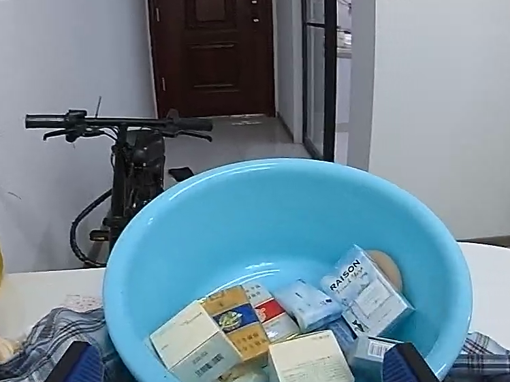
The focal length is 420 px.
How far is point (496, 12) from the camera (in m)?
1.323
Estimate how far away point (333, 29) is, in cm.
230.1
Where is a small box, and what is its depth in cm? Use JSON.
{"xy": [192, 346], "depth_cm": 31.2}
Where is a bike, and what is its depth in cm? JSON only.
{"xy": [127, 153], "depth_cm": 102.2}
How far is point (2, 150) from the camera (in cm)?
111.3
